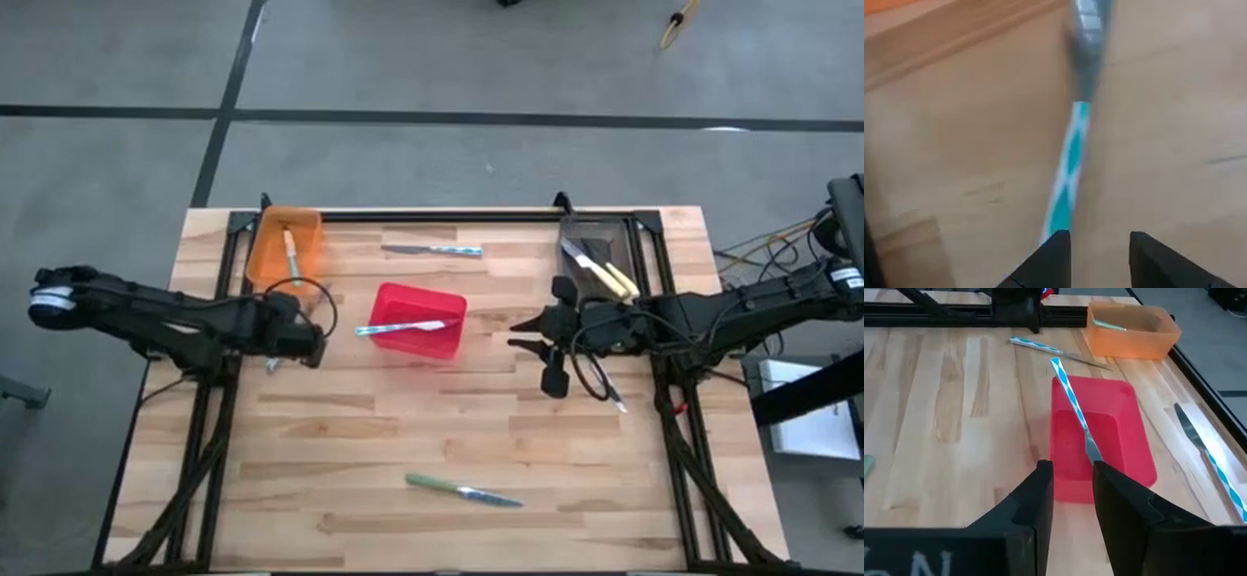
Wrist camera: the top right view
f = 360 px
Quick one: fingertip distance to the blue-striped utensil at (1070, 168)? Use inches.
About 2.2 inches.

